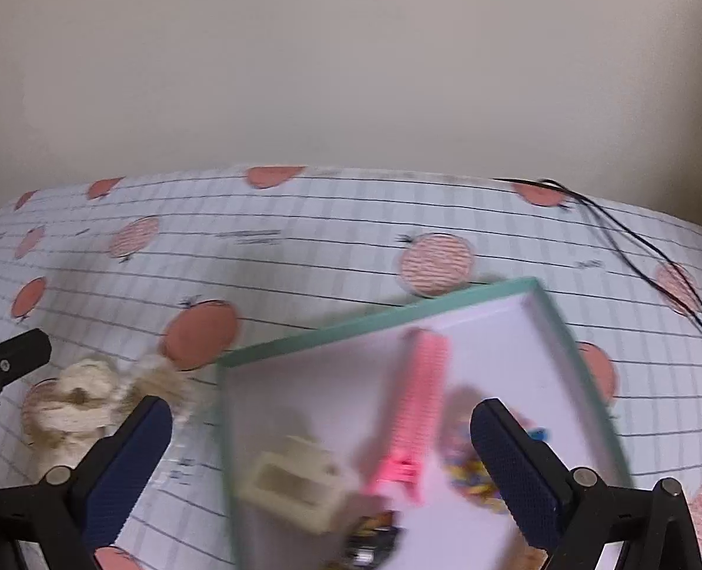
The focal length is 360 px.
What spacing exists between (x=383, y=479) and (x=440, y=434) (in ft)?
0.170

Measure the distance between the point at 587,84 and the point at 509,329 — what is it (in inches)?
11.18

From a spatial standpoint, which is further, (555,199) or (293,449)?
(555,199)

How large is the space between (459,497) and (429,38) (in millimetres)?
388

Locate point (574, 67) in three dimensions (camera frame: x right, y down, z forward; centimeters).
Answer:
(23.9, -22.4, 27.3)

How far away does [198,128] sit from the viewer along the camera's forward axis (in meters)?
0.422

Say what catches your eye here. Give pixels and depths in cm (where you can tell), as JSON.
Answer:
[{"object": "black cable", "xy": [661, 260]}, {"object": "pink hair clip", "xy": [415, 408], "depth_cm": 19.5}, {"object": "box", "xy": [371, 323], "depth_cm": 23.3}]

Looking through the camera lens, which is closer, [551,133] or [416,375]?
[416,375]

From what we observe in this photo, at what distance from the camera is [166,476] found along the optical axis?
0.199 meters

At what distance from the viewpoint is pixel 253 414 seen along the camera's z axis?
0.222m

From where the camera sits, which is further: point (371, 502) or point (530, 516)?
point (371, 502)

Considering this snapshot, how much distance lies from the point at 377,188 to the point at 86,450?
1.130ft

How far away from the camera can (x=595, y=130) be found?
31.6 centimetres

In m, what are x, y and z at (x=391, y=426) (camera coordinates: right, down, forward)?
(0.026, 0.087, 0.211)

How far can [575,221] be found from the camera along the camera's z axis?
0.305m

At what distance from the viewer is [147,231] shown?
357mm

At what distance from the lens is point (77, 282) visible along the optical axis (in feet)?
1.060

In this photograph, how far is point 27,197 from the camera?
496 millimetres
